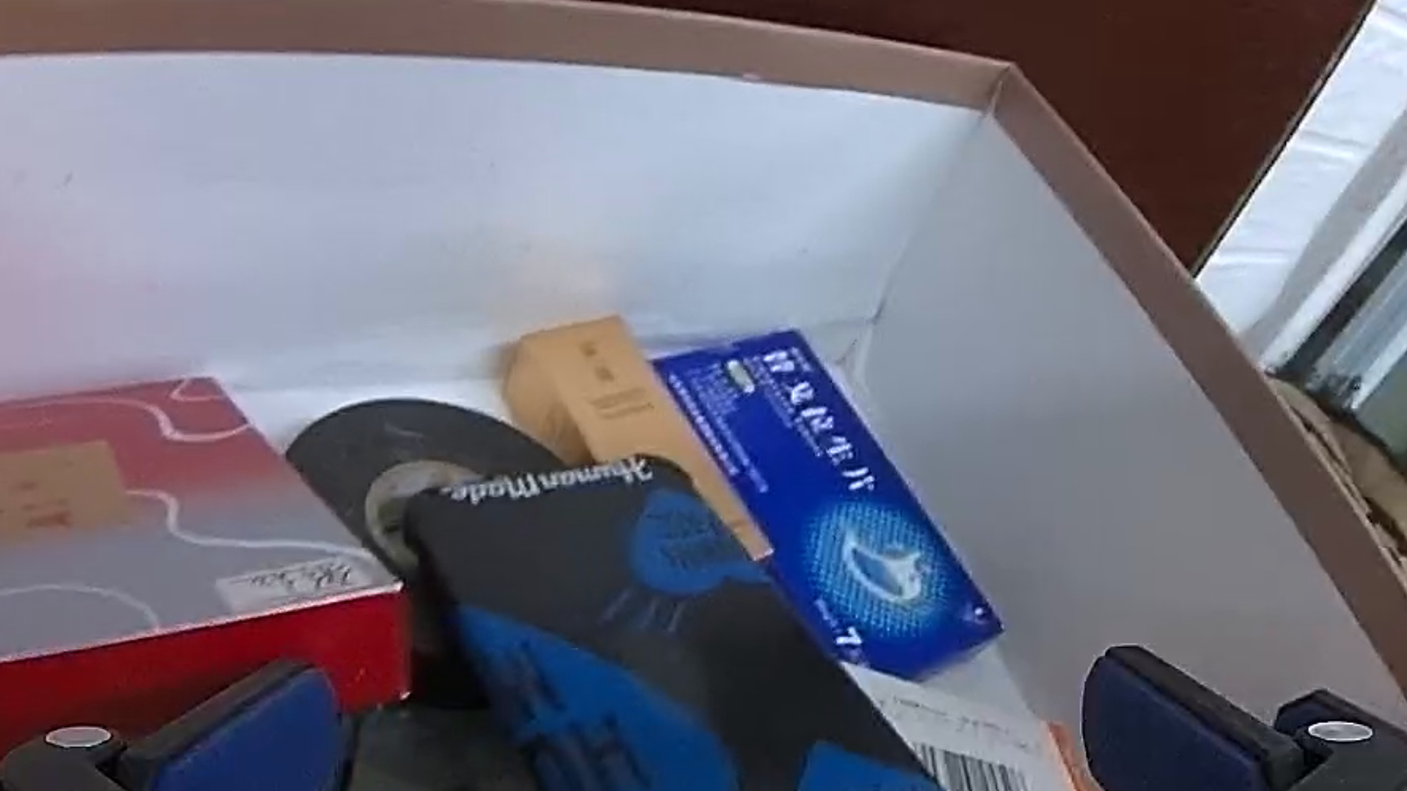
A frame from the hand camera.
Prompt: Report the depth value at the blue packet at (866, 561). Tell me briefly.
Response: Roughly 300 millimeters from the viewpoint.

Prompt: What's your best estimate of how long the blue packet at (866, 561) is? Tell me briefly.
Response: Estimated 106 millimeters.

